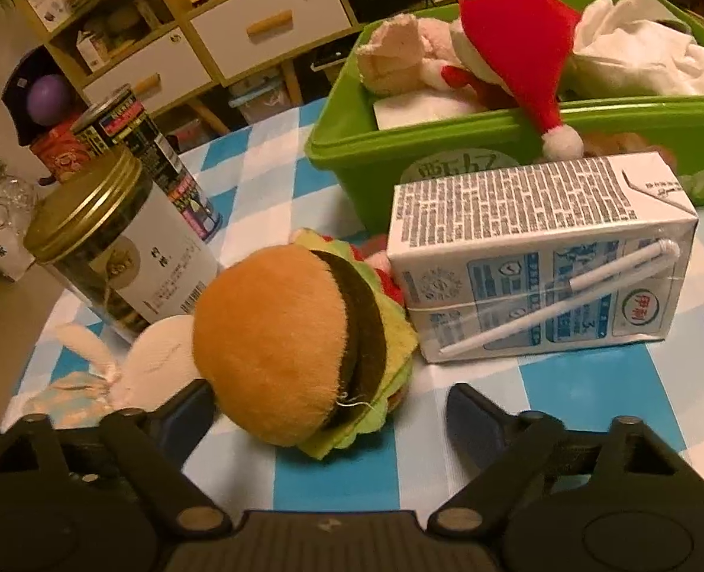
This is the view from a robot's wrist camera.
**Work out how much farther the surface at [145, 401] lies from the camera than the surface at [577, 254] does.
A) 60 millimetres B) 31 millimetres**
A)

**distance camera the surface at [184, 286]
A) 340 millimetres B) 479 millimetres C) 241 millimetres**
C)

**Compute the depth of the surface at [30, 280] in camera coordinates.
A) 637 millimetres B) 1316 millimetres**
B)

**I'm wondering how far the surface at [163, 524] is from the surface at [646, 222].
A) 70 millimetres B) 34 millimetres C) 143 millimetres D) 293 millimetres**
C)

